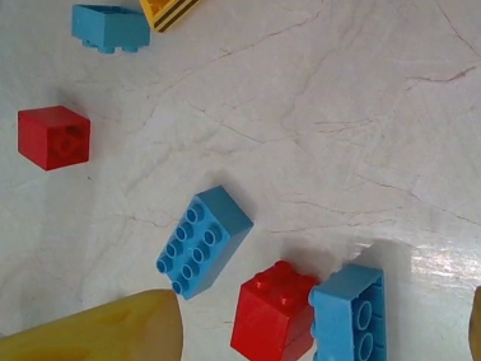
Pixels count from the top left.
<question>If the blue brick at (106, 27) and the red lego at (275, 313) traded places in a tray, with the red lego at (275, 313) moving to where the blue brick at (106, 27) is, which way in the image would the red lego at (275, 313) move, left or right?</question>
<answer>left</answer>
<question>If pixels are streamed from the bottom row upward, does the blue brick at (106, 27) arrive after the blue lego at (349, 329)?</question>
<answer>yes</answer>
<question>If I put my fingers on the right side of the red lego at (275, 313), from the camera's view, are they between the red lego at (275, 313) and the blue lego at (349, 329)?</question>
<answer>yes</answer>
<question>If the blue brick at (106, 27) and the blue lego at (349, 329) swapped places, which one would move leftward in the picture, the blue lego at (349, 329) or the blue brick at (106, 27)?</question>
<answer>the blue lego</answer>
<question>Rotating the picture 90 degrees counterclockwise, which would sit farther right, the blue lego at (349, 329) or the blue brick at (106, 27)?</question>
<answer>the blue lego</answer>
